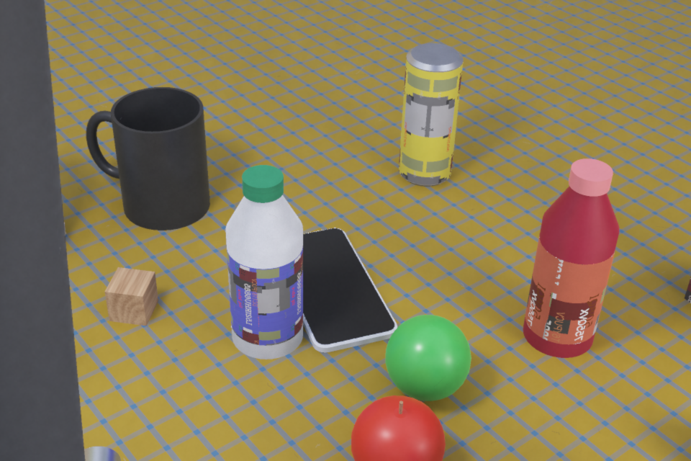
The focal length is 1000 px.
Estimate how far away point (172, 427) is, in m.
0.732
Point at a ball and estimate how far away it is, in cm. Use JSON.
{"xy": [427, 357], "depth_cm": 71.9}
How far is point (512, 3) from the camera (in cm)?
134.2
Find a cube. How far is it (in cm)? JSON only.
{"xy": [132, 296], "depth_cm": 80.1}
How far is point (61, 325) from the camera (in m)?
0.345
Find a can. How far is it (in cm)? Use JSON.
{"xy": [430, 113], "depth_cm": 93.4}
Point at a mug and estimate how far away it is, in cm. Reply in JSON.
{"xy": [157, 158], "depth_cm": 87.4}
